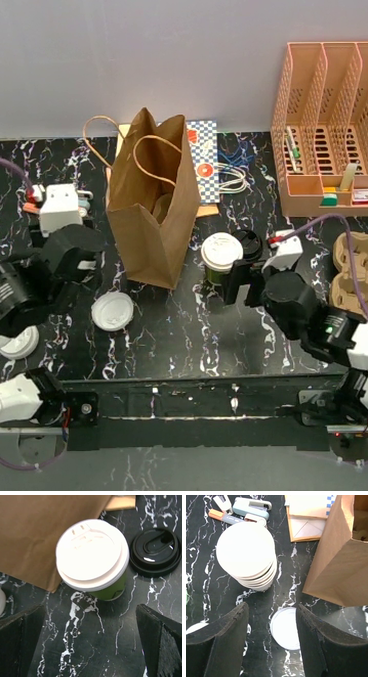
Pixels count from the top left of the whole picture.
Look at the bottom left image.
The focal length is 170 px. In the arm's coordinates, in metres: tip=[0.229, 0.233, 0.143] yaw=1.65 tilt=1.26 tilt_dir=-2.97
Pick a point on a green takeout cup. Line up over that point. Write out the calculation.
Green takeout cup: pixel (109, 584)
Spot straight below the gripper: (115, 626)
Gap right in the image ≈ 0.013 m, ignoring height (the point only appears left of the landing spot because of the viewpoint)
Gap up in the image ≈ 0.032 m
Image right, in the arm's axes = (cos(yaw), sin(yaw)) = (cos(1.65), sin(1.65)) = (-0.079, 0.997)
Image up, in the arm's axes = (-sin(yaw), cos(yaw)) = (-0.997, -0.079)
Move = gap right · image right + gap up · image up = 0.013 · (-0.079, 0.997) + 0.032 · (-0.997, -0.079) = (-0.033, 0.010) m
New position = tip + move = (0.229, 0.233) + (-0.033, 0.010) = (0.196, 0.243) m
Length of the move = √((-0.033)² + 0.010²) = 0.034 m
Lined up before moving (within 0.02 m)? 0.034 ≥ 0.02, so no
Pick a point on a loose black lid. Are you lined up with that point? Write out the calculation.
Loose black lid: pixel (155, 552)
Spot straight below the gripper: (115, 626)
Gap right in the image ≈ 0.076 m
Gap up in the image ≈ 0.108 m
Image right, in the arm's axes = (cos(yaw), sin(yaw)) = (cos(1.65), sin(1.65)) = (-0.079, 0.997)
Image up, in the arm's axes = (-sin(yaw), cos(yaw)) = (-0.997, -0.079)
Move = gap right · image right + gap up · image up = 0.076 · (-0.079, 0.997) + 0.108 · (-0.997, -0.079) = (-0.114, 0.067) m
New position = tip + move = (0.229, 0.233) + (-0.114, 0.067) = (0.115, 0.300) m
Length of the move = √((-0.114)² + 0.067²) = 0.132 m
Lined up (within 0.02 m)? 0.132 ≥ 0.02, so no
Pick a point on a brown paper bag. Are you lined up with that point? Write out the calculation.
Brown paper bag: pixel (20, 533)
Spot straight below the gripper: (115, 626)
Gap right in the image ≈ -0.090 m
Gap up in the image ≈ 0.100 m
Image right, in the arm's axes = (cos(yaw), sin(yaw)) = (cos(1.65), sin(1.65)) = (-0.079, 0.997)
Image up, in the arm's axes = (-sin(yaw), cos(yaw)) = (-0.997, -0.079)
Move = gap right · image right + gap up · image up = -0.090 · (-0.079, 0.997) + 0.100 · (-0.997, -0.079) = (-0.093, -0.098) m
New position = tip + move = (0.229, 0.233) + (-0.093, -0.098) = (0.136, 0.135) m
Length of the move = √((-0.093)² + (-0.098)²) = 0.135 m
Lined up (within 0.02 m)? 0.135 ≥ 0.02, so no
